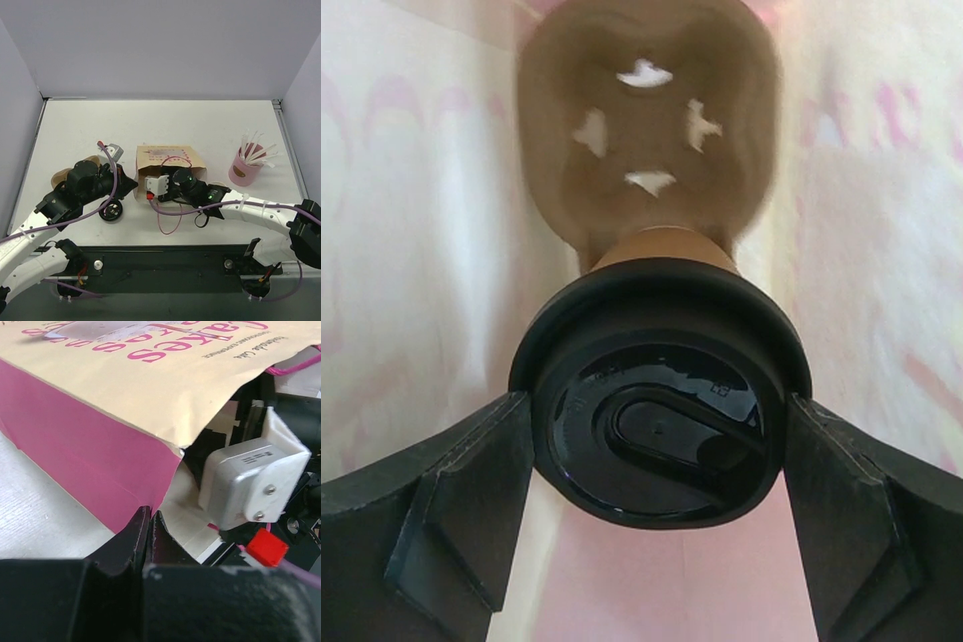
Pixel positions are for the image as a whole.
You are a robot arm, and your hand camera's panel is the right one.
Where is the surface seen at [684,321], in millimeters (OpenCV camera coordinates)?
(10, 0, 126)

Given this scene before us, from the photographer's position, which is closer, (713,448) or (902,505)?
(902,505)

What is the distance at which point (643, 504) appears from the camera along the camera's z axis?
14.7 cm

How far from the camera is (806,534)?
0.376 feet

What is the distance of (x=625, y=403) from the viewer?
13.6 cm

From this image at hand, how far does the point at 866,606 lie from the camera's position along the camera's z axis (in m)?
0.084

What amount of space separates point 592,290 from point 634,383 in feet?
0.085

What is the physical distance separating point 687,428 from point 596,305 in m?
0.040

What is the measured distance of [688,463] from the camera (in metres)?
0.143

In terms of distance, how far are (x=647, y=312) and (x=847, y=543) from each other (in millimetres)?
66

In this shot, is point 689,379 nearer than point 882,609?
No

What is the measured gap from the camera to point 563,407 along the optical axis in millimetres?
136

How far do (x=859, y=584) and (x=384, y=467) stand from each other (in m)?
0.081

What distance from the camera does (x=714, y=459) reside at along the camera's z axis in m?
0.142

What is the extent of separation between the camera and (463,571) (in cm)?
9.8

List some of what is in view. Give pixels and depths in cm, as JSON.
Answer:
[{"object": "takeout coffee", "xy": [656, 428], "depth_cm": 13.9}]

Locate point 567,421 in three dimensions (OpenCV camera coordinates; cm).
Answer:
(-1.9, 2.6, 13.8)

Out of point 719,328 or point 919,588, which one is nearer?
point 919,588
